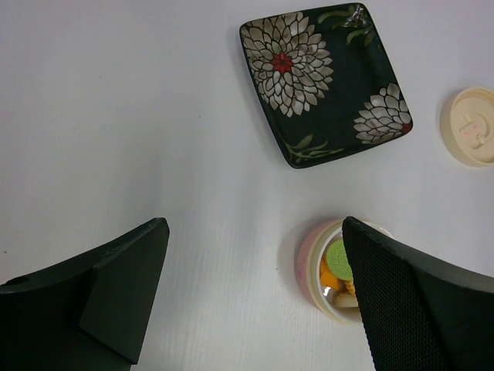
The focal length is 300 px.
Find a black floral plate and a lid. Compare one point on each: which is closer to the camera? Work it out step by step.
Black floral plate: at (332, 98), depth ≈ 39.2 cm
Lid: at (467, 115), depth ≈ 44.1 cm
Comparison: 39.2 < 44.1
Closer to the camera: black floral plate
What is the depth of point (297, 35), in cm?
38.6
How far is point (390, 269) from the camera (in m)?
0.096
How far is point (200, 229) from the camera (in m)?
0.341
